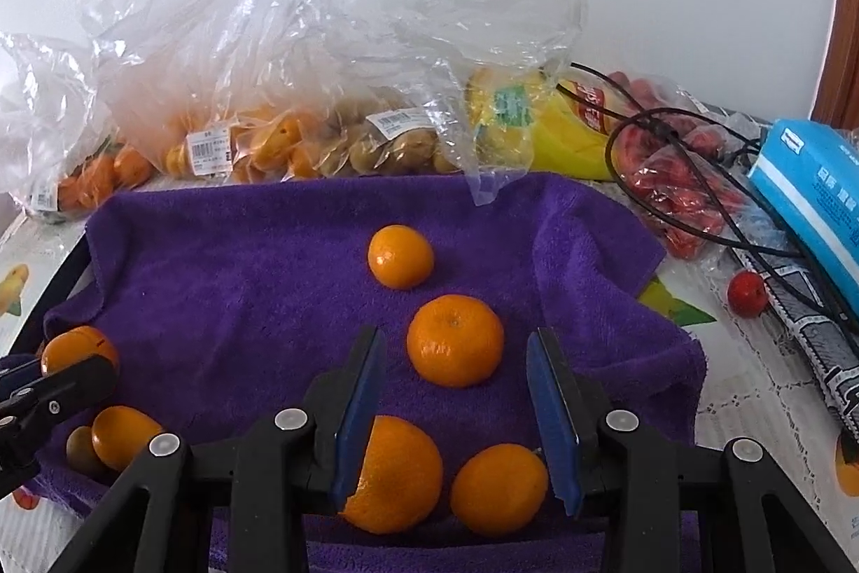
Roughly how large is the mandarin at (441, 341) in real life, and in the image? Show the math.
Real span ~ 4.2 cm
Edges: (406, 341), (504, 341)
Apparent span = 504 - 406 = 98 px
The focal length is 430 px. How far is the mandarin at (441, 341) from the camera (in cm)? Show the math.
Depth = focal length * real span / apparent span = 430 * 4.2 / 98 = 18.4 cm
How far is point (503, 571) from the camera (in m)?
0.10
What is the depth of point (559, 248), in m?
0.22
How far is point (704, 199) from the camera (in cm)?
24.3
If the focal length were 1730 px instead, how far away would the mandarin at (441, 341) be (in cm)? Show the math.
Depth = focal length * real span / apparent span = 1730 * 4.2 / 98 = 74.1 cm
